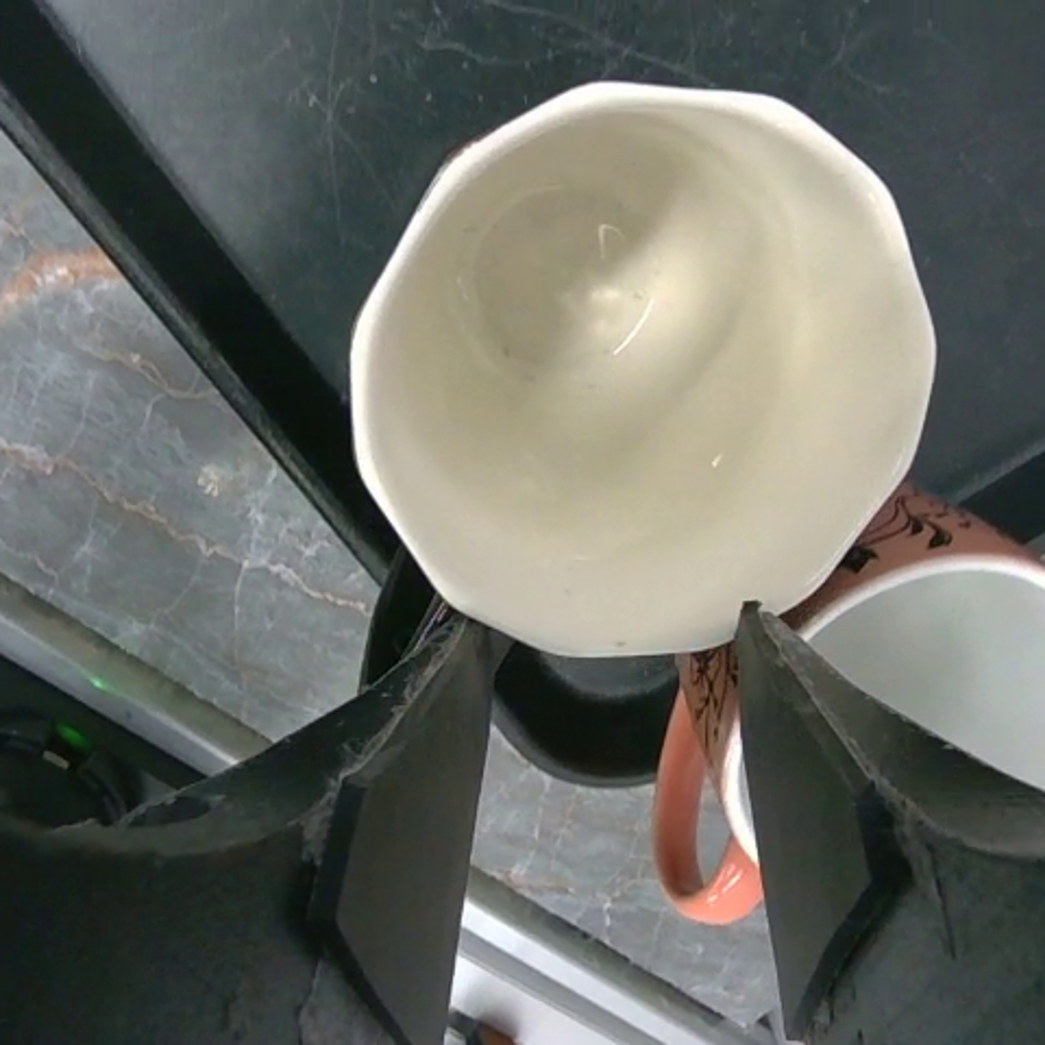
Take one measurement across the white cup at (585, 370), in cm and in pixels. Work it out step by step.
Physical size: about 7.9 cm
Edges: (351, 370), (932, 370)
Size in pixels = 932 - 351 = 581 px
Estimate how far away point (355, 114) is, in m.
0.210
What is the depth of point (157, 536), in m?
0.240
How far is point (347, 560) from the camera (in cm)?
25.3
